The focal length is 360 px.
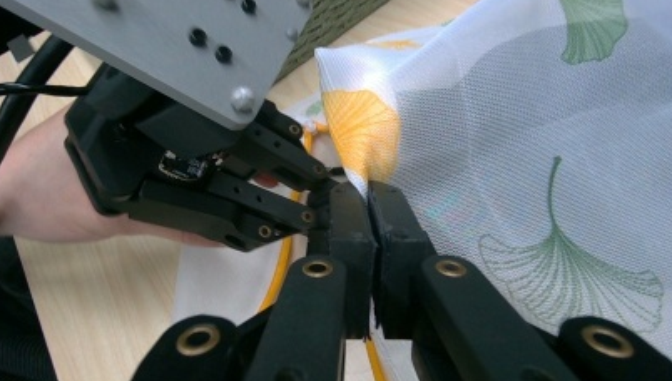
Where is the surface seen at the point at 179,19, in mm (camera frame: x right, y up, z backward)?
(-36, 40, -83)

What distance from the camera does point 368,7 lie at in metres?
0.326

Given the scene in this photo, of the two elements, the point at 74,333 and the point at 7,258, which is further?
the point at 7,258

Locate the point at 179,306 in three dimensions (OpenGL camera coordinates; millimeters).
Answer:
(-99, -74, -229)

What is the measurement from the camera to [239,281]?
231 millimetres

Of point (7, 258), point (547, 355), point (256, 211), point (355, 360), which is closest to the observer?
point (547, 355)

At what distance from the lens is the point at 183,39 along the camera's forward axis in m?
0.083

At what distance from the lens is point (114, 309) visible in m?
0.237

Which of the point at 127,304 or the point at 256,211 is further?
the point at 127,304

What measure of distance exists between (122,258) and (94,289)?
0.027 m

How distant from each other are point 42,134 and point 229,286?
130mm

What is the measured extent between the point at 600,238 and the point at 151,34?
0.760 ft

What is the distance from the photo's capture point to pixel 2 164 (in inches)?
5.98

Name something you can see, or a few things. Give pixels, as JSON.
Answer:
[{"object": "cloth", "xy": [495, 139]}]

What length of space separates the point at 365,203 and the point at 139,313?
202 mm

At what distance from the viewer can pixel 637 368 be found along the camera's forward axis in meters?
0.051

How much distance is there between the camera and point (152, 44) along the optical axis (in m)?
0.079

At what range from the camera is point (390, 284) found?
0.079 m
